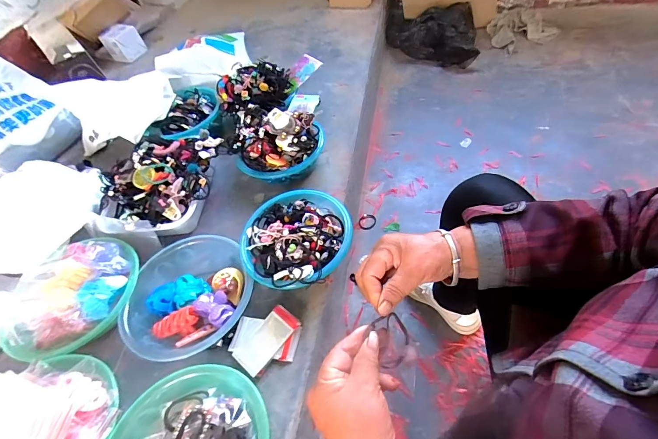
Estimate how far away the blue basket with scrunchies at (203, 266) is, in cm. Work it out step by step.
Endpoints: (130, 297), (251, 297)
Actual size ≈ 24.1 cm
Apparent size = 251 - 130 = 121 px
Focal length ≈ 350 px
Depth = focal length × actual size / apparent size = 350 × 24.1 / 121 = 69.7 cm
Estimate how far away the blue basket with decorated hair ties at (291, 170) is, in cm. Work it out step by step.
Endpoints: (239, 170), (324, 131)
Actual size ≈ 24.1 cm
Apparent size = √((324 - 239)² + (170 - 131)²) = 94 px
Depth = focal length × actual size / apparent size = 350 × 24.1 / 94 = 89.7 cm
